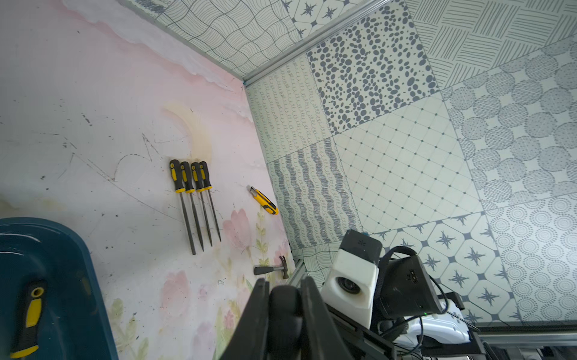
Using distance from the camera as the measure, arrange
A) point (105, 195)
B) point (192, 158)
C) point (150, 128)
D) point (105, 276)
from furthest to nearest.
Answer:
1. point (192, 158)
2. point (150, 128)
3. point (105, 195)
4. point (105, 276)

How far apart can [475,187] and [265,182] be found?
0.643 meters

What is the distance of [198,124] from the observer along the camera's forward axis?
51.4cm

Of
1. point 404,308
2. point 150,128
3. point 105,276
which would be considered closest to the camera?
point 404,308

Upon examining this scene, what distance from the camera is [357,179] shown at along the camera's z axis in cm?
72.1

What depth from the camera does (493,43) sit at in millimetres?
558

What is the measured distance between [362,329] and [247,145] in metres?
0.590

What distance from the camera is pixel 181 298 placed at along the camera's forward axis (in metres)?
0.351

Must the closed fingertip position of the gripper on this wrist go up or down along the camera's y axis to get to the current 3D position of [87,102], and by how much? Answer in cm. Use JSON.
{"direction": "up", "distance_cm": 15.4}

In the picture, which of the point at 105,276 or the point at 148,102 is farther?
the point at 148,102

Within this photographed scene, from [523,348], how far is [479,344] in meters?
0.379

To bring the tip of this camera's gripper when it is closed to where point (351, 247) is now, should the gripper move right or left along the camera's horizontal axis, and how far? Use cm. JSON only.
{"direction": "right", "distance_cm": 5.5}

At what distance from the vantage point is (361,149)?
2.332 feet

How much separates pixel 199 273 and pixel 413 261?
1.190ft

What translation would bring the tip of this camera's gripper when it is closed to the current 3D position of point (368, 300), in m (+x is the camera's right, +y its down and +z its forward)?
(0.067, 0.043, 0.065)

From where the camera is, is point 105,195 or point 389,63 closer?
point 105,195

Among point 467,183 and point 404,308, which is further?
point 467,183

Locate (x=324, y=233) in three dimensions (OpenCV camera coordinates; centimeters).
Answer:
(15.5, 21.3, 78.5)

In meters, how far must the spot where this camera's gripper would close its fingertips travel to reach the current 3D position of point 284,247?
0.653

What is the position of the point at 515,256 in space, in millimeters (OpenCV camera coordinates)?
(646, 213, 563)

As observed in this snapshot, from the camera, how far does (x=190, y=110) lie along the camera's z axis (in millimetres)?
503

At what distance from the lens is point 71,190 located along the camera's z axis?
26.4 cm

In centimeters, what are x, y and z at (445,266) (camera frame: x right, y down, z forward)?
(50.5, 26.8, 63.3)

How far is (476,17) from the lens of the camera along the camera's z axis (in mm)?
572

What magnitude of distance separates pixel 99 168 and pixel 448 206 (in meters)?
0.844

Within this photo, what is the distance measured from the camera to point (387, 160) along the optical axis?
67.9cm

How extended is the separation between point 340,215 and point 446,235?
320mm
